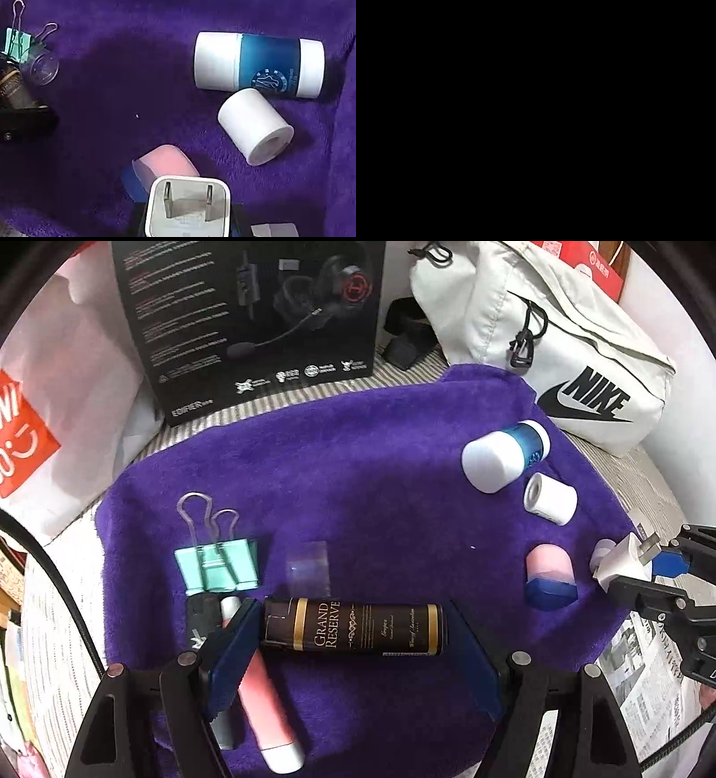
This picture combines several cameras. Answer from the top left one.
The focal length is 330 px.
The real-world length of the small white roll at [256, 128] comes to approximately 1.6 in.
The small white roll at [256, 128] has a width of 1.1 in.
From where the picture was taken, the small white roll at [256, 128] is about 6.2 in away.
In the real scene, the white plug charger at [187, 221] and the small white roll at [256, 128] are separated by 2.8 in, point to point.
